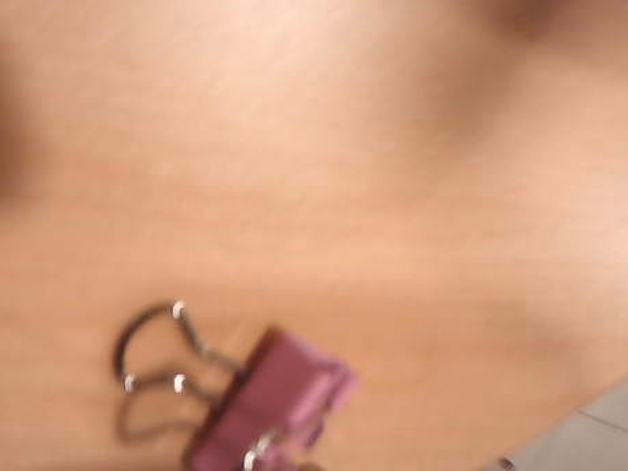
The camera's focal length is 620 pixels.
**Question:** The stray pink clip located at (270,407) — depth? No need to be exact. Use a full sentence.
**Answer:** The range from the camera to the stray pink clip located at (270,407) is 10 cm.

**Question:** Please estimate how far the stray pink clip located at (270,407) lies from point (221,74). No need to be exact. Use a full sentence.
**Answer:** The stray pink clip located at (270,407) and point (221,74) are 5 cm apart.

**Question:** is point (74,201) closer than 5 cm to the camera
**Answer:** no

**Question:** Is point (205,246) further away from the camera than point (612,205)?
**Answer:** no

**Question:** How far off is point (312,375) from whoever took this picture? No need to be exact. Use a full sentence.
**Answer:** From the lens, point (312,375) is about 10 cm away.

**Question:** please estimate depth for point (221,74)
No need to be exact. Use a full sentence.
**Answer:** In camera coordinates, point (221,74) has a depth of 8 cm.

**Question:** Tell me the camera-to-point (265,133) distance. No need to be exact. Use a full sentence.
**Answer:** The depth of point (265,133) is 9 cm.

